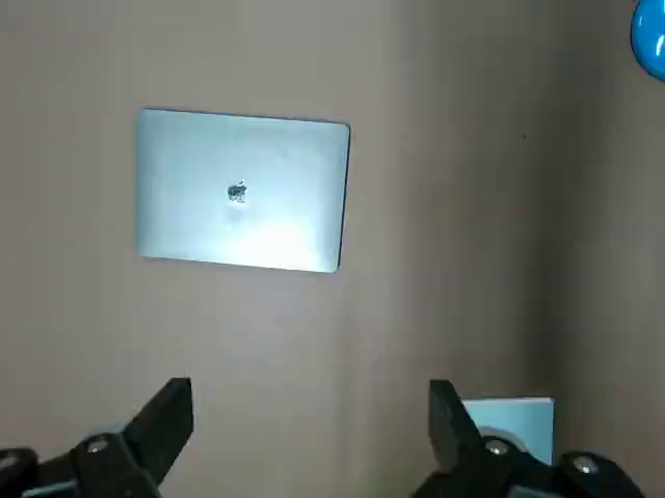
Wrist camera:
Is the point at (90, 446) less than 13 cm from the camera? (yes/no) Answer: yes
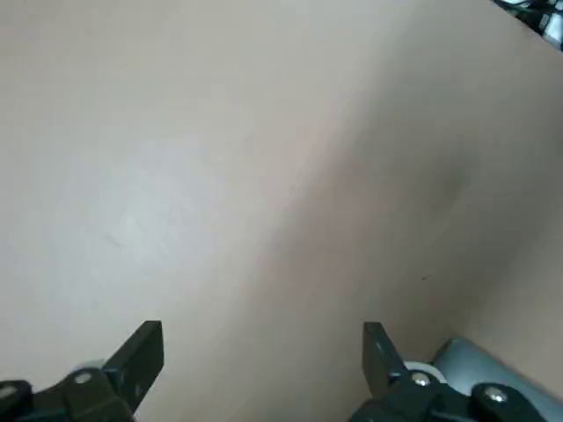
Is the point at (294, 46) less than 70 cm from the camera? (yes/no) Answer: yes
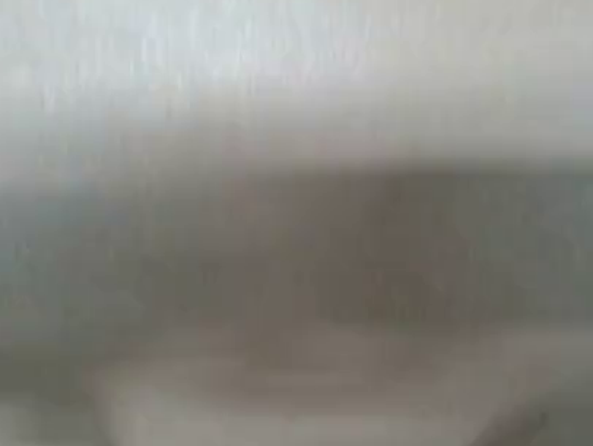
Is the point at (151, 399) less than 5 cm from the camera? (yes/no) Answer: no
